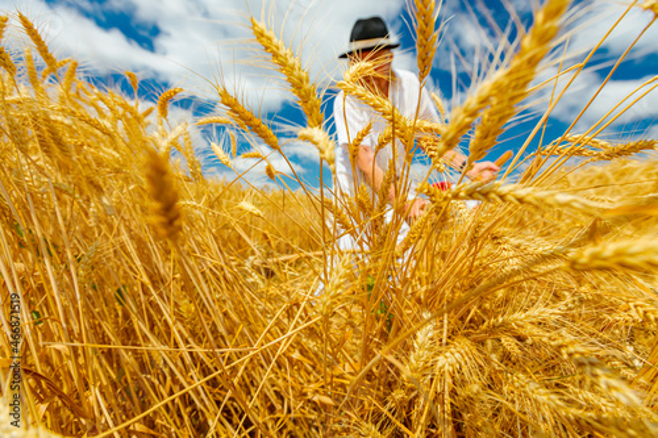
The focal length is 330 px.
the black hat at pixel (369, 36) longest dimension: 0.28m
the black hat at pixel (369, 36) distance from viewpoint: 1.71m
